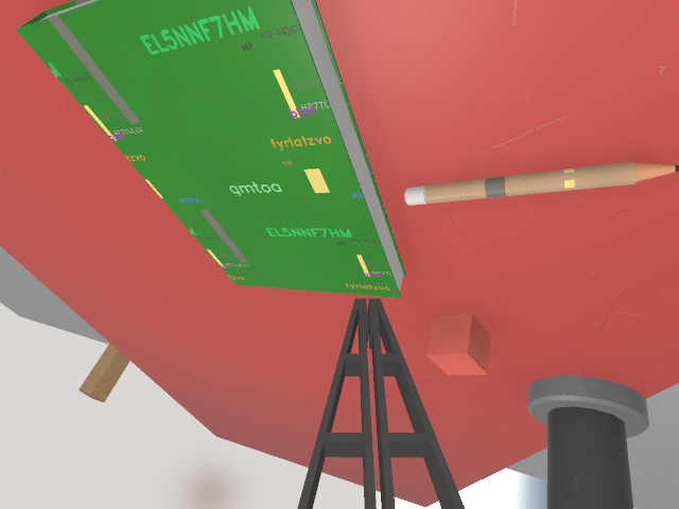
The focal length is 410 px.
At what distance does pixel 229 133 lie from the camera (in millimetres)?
207

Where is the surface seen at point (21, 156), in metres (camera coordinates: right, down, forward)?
(-0.248, -0.077, 0.321)

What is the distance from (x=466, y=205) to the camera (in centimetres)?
22.5

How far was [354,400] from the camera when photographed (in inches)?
22.64

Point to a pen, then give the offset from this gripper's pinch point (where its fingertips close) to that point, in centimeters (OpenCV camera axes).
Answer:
(538, 182), offset (8.2, -5.2, 3.9)

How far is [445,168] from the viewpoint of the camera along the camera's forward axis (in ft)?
0.69

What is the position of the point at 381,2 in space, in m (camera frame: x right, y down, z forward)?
(0.016, -0.096, 0.156)

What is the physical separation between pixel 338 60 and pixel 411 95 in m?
0.04

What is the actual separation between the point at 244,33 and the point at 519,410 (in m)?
0.43

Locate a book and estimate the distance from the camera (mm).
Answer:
(233,132), 205 mm

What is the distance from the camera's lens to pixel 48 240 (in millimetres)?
440

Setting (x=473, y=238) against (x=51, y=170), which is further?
(x=51, y=170)

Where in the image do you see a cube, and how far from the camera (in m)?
(459, 345), 0.300 m

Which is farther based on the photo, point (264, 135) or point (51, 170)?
point (51, 170)

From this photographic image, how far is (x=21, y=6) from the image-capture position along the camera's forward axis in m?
0.21

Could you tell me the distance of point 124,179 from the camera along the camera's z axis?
30.4 cm

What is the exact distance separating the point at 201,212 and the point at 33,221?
0.26 metres

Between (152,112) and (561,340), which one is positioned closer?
(152,112)

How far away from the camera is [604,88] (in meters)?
0.16

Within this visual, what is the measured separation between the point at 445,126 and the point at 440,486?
148 mm
